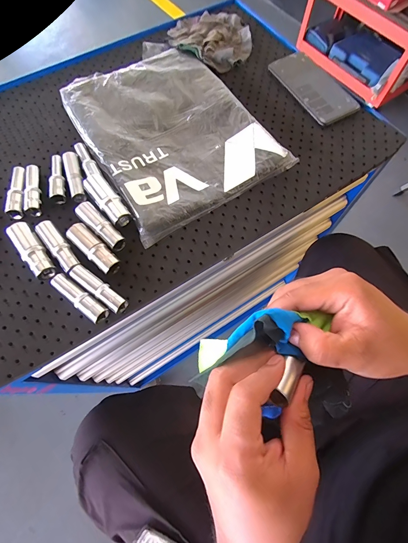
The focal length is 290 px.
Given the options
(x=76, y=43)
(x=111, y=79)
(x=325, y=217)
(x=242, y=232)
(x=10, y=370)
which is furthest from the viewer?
(x=76, y=43)

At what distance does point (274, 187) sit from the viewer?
0.421 metres

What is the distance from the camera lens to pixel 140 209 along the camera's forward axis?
386mm

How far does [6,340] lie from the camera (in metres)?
0.330

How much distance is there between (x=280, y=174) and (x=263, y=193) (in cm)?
4.4

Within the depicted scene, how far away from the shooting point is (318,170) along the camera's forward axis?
43.2 centimetres

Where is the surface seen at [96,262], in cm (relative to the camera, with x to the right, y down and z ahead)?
(-13.2, -1.1, 35.6)

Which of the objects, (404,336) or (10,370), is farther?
(10,370)

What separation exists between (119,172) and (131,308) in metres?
0.196

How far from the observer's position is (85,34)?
214.9 cm

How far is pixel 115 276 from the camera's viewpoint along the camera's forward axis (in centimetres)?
36.8

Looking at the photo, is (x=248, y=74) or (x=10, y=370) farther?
(x=248, y=74)

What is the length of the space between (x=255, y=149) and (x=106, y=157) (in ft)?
0.713

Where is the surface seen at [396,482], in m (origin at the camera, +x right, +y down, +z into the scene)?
(0.179, 0.197, 0.270)

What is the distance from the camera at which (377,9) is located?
4.752 feet

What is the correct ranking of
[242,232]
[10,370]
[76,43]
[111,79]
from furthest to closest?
[76,43] → [111,79] → [242,232] → [10,370]

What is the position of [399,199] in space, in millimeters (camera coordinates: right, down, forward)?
(1051, -388, 1562)

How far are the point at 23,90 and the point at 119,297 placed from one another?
1.414 feet

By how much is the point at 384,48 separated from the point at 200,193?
2.058 metres

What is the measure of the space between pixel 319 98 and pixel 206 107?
18.7cm

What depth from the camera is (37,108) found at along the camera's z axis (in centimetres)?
48.2

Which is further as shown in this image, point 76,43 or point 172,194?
point 76,43

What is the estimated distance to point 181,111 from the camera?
0.460 metres
